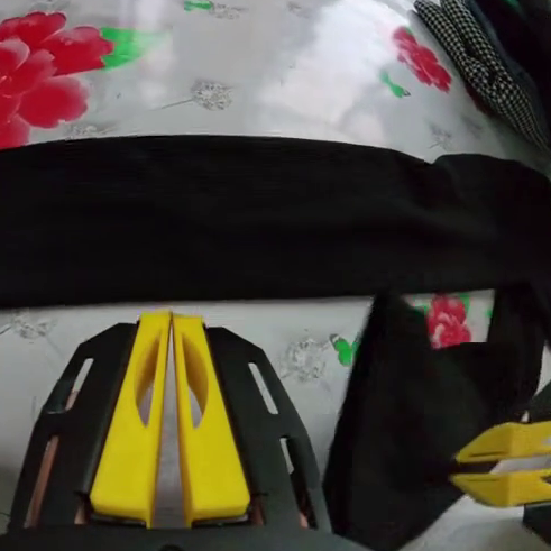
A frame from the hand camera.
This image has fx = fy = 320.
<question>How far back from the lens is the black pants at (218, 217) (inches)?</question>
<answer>10.4 inches.</answer>
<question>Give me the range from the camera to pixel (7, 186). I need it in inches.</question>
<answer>7.7 inches.</answer>
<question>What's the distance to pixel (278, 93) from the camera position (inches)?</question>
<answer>13.1 inches.</answer>
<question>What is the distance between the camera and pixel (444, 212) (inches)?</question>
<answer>15.1 inches.</answer>
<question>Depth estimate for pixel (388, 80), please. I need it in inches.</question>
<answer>16.8 inches.</answer>
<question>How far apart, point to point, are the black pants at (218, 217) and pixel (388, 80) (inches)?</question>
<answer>14.6 inches.</answer>
